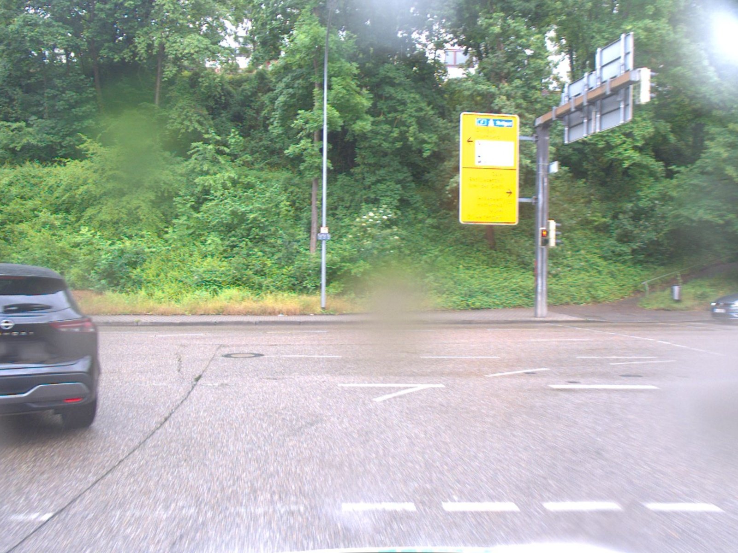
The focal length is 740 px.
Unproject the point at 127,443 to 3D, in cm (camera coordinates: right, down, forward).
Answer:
(-219, 144, 685)

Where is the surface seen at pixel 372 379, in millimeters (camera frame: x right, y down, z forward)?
(54, 1461, 11085)

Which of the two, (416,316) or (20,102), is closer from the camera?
(416,316)

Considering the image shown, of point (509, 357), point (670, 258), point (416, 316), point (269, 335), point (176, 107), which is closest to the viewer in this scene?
point (509, 357)

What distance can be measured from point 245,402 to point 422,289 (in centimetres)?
1947

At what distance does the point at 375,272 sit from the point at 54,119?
20.4 meters

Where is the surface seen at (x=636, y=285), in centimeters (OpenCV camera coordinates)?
(1147, 36, 3150)

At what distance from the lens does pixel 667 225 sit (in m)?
32.8

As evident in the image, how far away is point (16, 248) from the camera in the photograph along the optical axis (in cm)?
2687

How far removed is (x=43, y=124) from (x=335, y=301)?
1783cm

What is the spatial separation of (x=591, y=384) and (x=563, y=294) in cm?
1934

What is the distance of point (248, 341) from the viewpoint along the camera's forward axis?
53.9ft

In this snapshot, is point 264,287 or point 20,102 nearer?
point 264,287

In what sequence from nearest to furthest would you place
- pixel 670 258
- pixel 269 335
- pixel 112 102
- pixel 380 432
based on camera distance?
1. pixel 380 432
2. pixel 269 335
3. pixel 670 258
4. pixel 112 102

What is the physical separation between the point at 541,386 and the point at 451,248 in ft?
71.1

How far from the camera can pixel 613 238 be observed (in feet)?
106

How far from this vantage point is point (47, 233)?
28.5 m

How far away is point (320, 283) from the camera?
27.2 m

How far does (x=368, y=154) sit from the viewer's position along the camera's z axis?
32.9 m

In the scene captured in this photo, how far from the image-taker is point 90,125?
3508 centimetres

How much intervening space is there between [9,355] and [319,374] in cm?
579

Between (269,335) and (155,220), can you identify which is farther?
(155,220)

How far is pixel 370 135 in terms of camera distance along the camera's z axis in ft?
98.2
